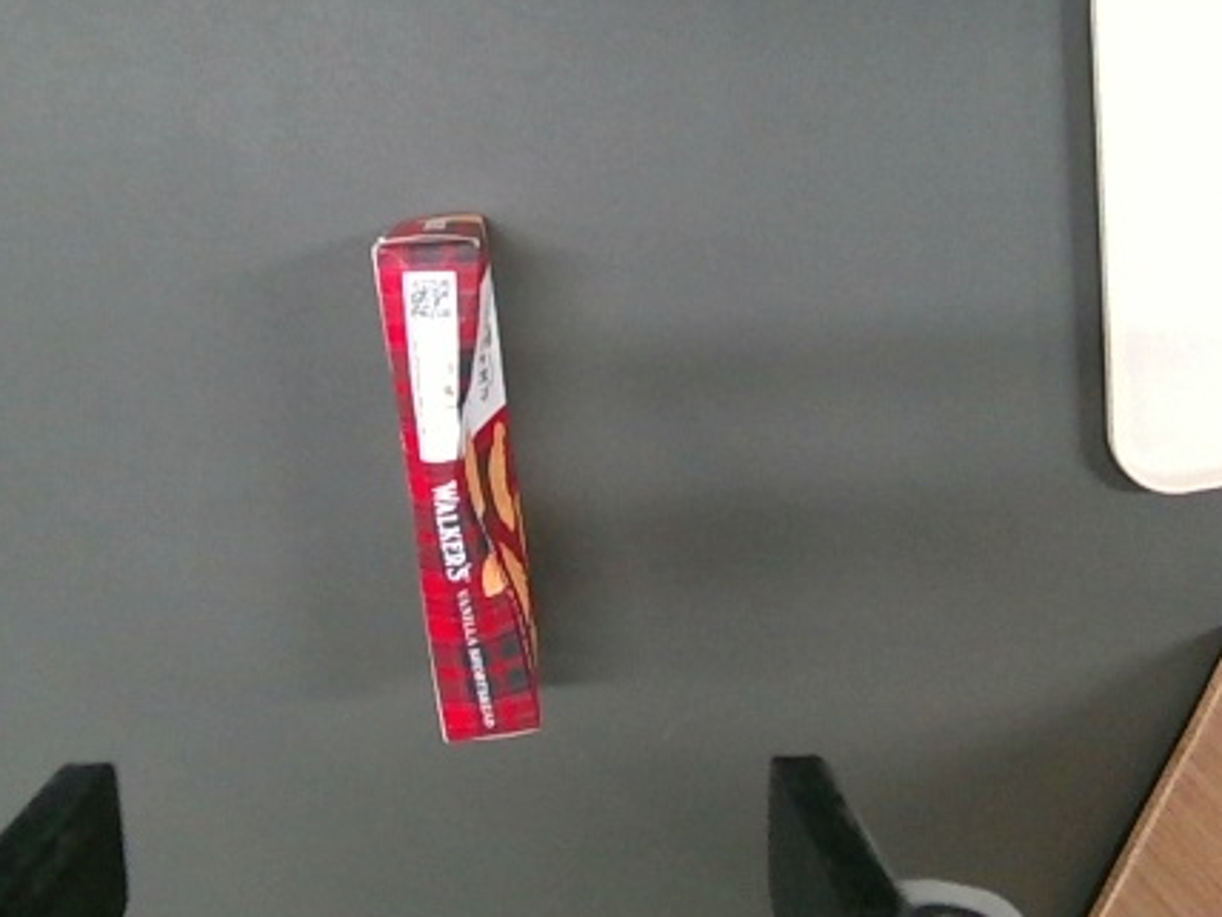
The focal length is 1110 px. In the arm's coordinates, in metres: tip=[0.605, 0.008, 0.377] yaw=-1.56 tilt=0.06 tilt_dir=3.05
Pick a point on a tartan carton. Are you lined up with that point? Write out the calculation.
Tartan carton: pixel (432, 267)
Spot straight below the gripper: (490, 364)
Gap right in the image ≈ -0.018 m
Gap up in the image ≈ 0.049 m
Image right, in the arm's axes = (cos(yaw), sin(yaw)) = (cos(-1.56), sin(-1.56)) = (0.011, -1.000)
Image up, in the arm's axes = (-sin(yaw), cos(yaw)) = (1.000, 0.011)
Move = gap right × image right + gap up × image up = -0.018 × (0.011, -1.000) + 0.049 × (1.000, 0.011) = (0.049, 0.019) m
New position = tip + move = (0.605, 0.008) + (0.049, 0.019) = (0.654, 0.027) m
Length of the move = √(0.049² + 0.019²) = 0.053 m
Lined up (within 0.02 m)? 0.053 ≥ 0.02, so no
